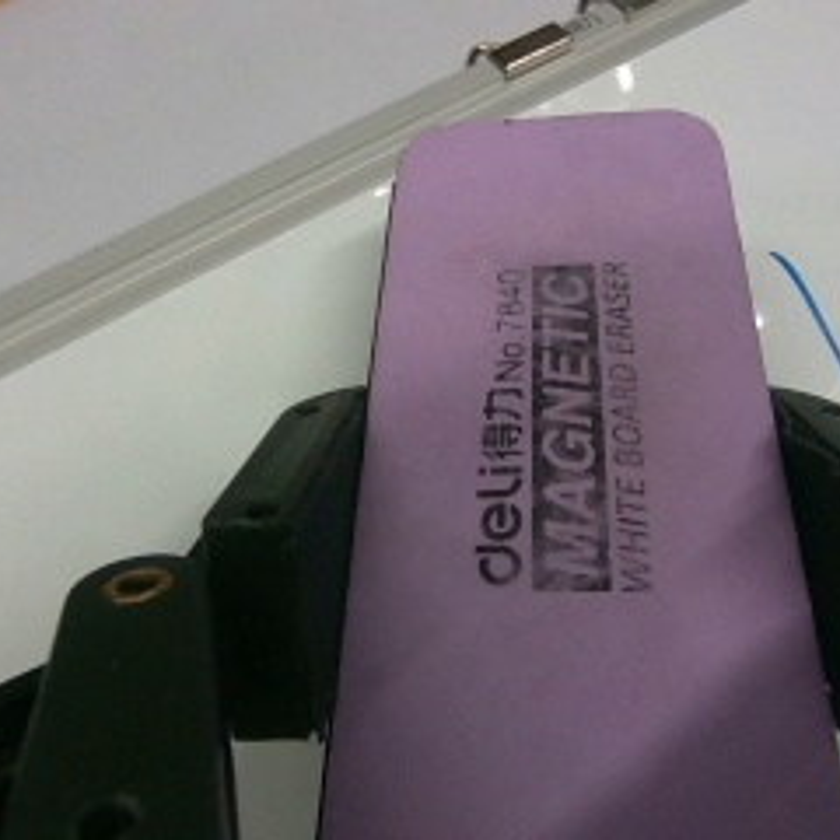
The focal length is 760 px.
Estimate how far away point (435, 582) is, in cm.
8.0
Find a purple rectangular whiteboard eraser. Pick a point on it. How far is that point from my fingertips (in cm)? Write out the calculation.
Where the fingertips would meet: pixel (555, 471), depth ≈ 11.4 cm
Purple rectangular whiteboard eraser: pixel (586, 684), depth ≈ 7.4 cm
Ahead = object depth − fingertip depth = 7.4 − 11.4 = -4.0 cm
Right of the fingertips ≈ 0.0 cm
Down from the fingertips ≈ 1.8 cm
Straight-line distance = √(ahead² + right² + down²) = √((-4.0)² + 0.0² + 1.8²) = 4.4 cm
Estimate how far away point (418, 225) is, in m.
0.102
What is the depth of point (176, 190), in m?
0.167
